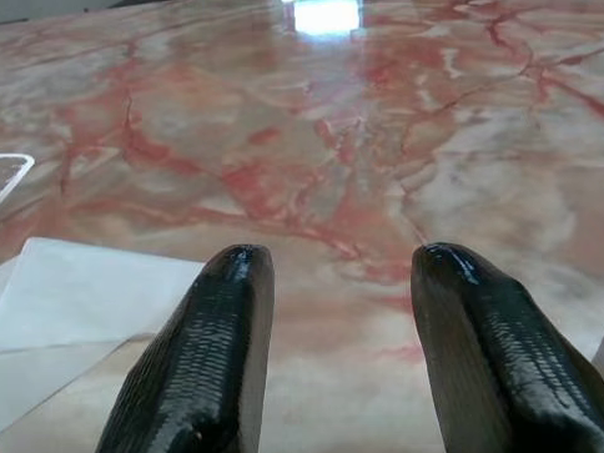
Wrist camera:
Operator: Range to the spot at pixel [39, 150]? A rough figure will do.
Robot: 357 millimetres
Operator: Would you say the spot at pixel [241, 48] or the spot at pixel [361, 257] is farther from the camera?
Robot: the spot at pixel [241, 48]
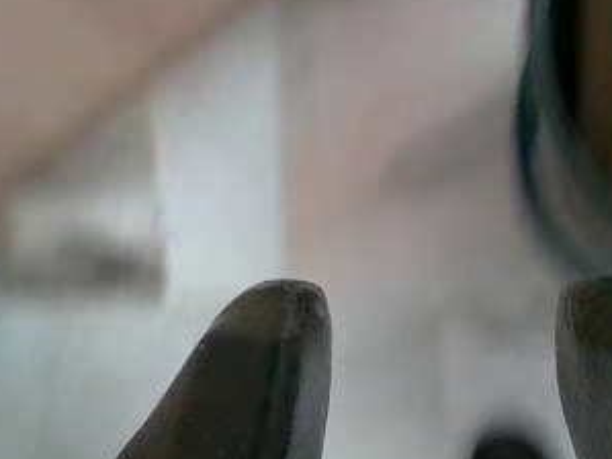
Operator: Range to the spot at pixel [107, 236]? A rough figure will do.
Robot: 744 millimetres
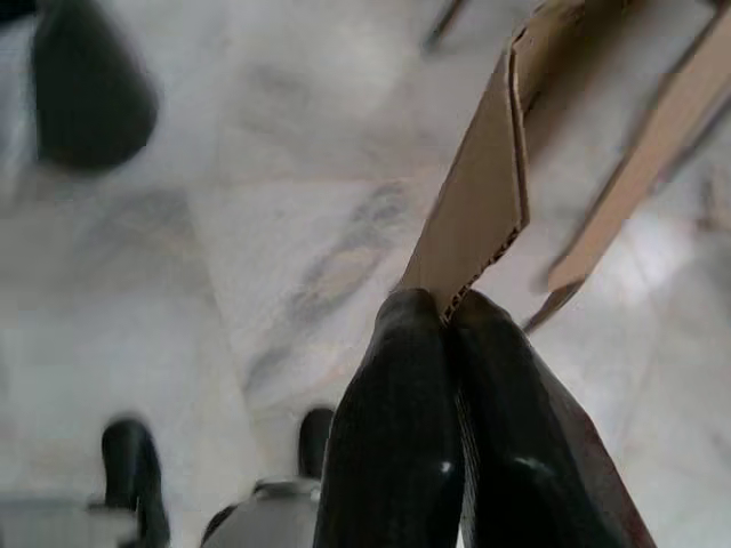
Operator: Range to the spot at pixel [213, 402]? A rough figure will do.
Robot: 686 millimetres
